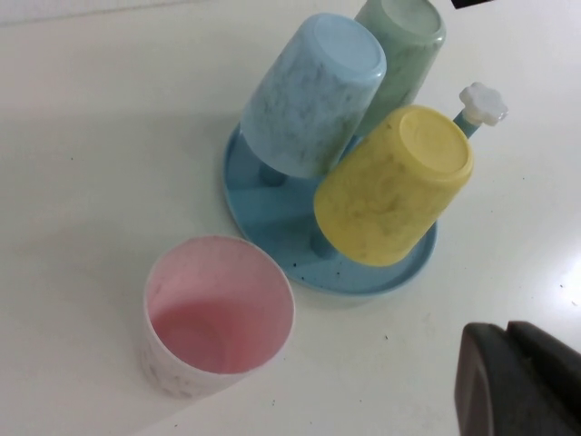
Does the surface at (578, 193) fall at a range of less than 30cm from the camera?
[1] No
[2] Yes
1
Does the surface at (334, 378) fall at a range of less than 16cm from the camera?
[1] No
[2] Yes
1
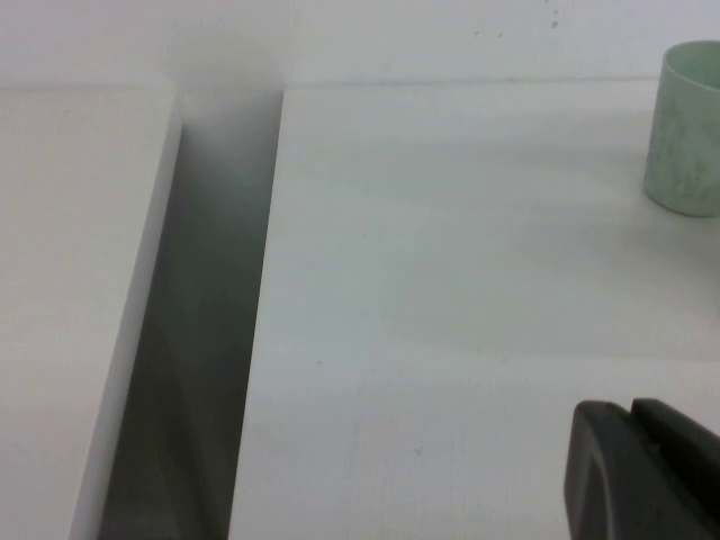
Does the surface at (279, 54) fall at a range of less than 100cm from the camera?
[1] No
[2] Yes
2
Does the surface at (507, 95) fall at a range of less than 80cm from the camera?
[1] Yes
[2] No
1
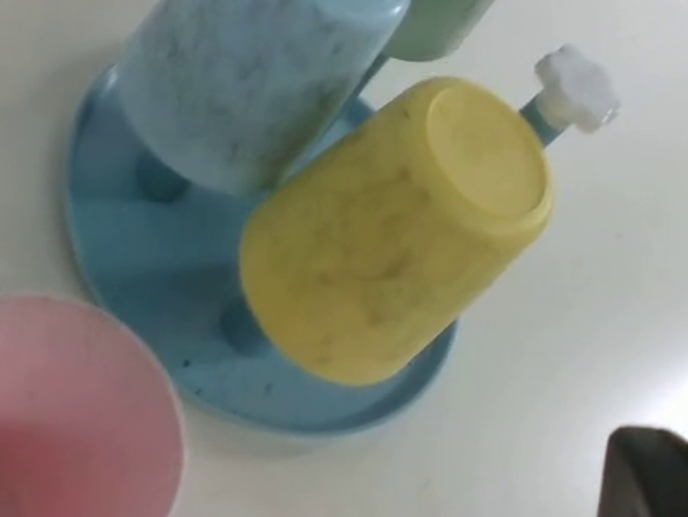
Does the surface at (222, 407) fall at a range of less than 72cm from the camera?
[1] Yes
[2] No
1
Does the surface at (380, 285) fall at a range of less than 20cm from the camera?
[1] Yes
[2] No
2
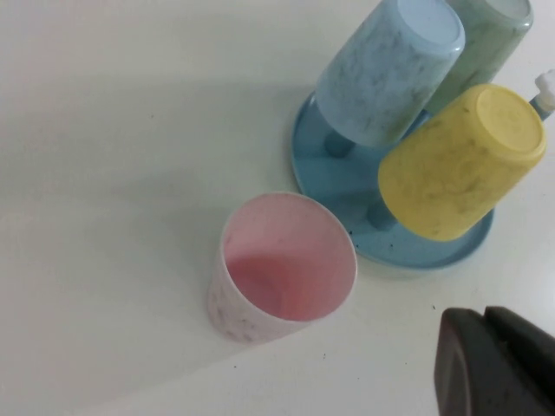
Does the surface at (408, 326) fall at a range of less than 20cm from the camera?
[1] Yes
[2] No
2
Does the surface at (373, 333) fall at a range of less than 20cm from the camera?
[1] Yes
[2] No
2
